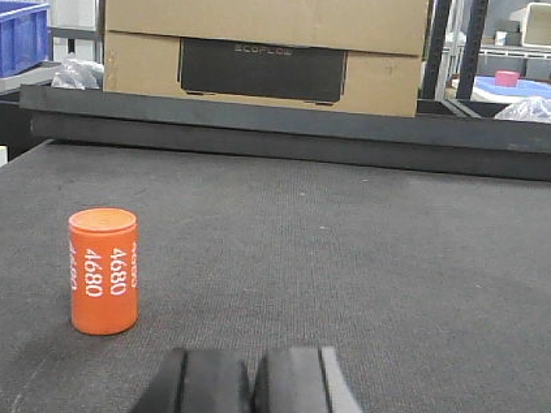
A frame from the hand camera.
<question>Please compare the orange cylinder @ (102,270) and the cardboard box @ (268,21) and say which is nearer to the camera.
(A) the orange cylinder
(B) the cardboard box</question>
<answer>A</answer>
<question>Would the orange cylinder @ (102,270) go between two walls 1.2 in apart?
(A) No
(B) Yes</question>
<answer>A</answer>
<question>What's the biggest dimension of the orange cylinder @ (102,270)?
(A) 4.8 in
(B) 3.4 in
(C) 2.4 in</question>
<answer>B</answer>
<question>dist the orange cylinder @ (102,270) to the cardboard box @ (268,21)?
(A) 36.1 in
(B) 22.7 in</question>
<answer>B</answer>
